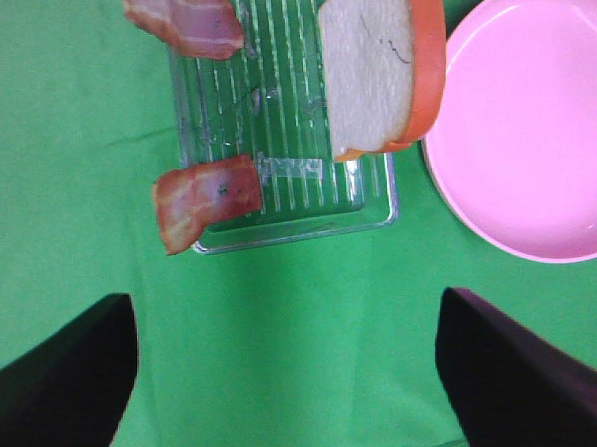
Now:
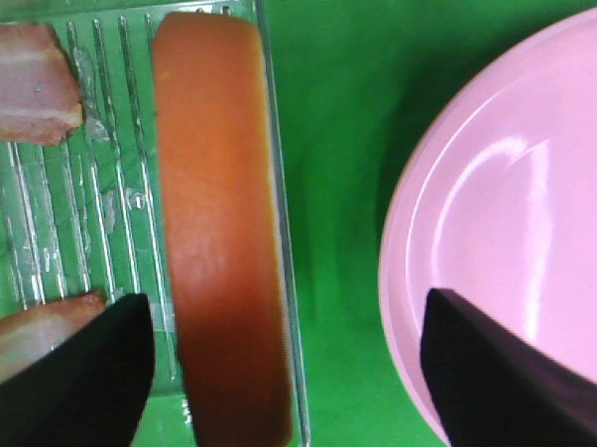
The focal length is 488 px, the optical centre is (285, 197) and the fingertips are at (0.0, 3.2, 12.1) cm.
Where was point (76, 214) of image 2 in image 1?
[235, 105]
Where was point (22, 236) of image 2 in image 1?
[200, 119]
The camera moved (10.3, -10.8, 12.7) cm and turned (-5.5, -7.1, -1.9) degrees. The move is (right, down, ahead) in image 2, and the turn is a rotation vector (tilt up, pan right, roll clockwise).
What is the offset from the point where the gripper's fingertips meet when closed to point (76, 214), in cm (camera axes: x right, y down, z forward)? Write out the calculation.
Same point in image 1: (235, 105)
Lens distortion: small
With the camera's turn undone = (235, 105) rotated by (5.5, 7.1, 1.9) degrees = (299, 55)
Shift in x = 299 - 76 = 223 px
Pixels from centre = 299 - 285 = 14 px
Depth = (focal length * move right - pixels from centre * move ahead) / shift = (488 * 10.3 - 14 * 12.7) / 223 = (5026.4 - 177.8) / 223 = 4848.6 / 223 = 21.7 cm
Right of the camera = (x - centre x) * depth / focal length = (76 - 285) * 21.7 / 488 = -9.3 cm
Down from the camera = (y - centre y) * depth / focal length = (214 - 197) * 21.7 / 488 = 0.8 cm
From the fingertips = (right, down, depth) - fingertips = (-9.3, 0.8, 21.7) - (0.0, 3.2, 12.1) = (-9.3, -2.4, 9.6) cm
Between the fingers? no
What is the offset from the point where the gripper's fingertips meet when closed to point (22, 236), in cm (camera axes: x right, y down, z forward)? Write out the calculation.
Same point in image 1: (200, 119)
Lens distortion: small
With the camera's turn undone = (200, 119) rotated by (5.5, 7.1, 1.9) degrees = (264, 70)
Shift in x = 264 - 22 = 242 px
Pixels from centre = 264 - 285 = -21 px
Depth = (focal length * move right - pixels from centre * move ahead) / shift = (488 * 10.3 - (-21) * 12.7) / 242 = (5026.4 - (-266.7)) / 242 = 5293.1 / 242 = 21.9 cm
Right of the camera = (x - centre x) * depth / focal length = (22 - 285) * 21.9 / 488 = -11.8 cm
Down from the camera = (y - centre y) * depth / focal length = (236 - 197) * 21.9 / 488 = 1.8 cm
From the fingertips = (right, down, depth) - fingertips = (-11.8, 1.8, 21.9) - (0.0, 3.2, 12.1) = (-11.8, -1.4, 9.8) cm
Between the fingers? no
